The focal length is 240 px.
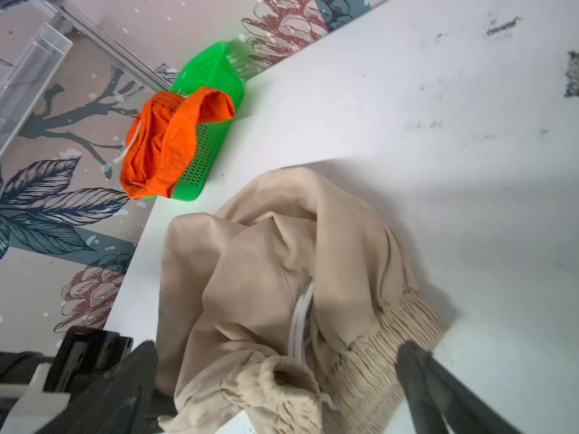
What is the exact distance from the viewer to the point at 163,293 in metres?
0.24

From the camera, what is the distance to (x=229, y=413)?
6.71 inches

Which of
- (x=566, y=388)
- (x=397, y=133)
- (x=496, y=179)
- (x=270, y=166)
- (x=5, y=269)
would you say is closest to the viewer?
(x=566, y=388)

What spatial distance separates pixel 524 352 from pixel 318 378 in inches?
6.00

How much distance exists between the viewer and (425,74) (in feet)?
0.99

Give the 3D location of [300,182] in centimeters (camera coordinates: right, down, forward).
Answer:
(1.3, -3.8, 28.8)

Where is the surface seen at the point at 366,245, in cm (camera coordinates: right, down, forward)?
(6.9, 2.4, 22.5)

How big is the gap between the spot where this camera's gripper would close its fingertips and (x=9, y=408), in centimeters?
12.2

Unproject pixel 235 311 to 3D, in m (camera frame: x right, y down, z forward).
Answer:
(-0.050, 0.082, 0.224)

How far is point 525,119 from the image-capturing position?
0.22m

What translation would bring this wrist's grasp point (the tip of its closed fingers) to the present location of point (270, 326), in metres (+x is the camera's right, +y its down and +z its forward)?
(-0.012, 0.042, 0.123)

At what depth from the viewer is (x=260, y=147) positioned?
468mm

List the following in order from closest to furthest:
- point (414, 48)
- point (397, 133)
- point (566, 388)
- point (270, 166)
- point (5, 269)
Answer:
point (566, 388), point (397, 133), point (414, 48), point (270, 166), point (5, 269)

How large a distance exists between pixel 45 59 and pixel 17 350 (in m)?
0.64

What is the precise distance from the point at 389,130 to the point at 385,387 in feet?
0.83

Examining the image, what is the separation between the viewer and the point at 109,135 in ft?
2.23

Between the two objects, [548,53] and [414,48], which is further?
[414,48]

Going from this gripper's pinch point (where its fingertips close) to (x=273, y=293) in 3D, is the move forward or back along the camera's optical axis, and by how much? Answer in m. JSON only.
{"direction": "forward", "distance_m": 0.127}

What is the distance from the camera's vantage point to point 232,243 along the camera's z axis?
238 millimetres

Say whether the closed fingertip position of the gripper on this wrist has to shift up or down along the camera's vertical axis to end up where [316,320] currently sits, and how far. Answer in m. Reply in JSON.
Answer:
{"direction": "down", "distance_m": 0.038}

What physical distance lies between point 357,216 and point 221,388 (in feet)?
0.56

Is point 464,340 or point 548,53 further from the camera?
point 548,53

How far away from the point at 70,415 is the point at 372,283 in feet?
0.68

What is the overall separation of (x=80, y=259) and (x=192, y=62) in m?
0.58

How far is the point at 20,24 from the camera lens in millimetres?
539

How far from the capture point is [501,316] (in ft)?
0.62

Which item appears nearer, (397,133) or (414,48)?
(397,133)
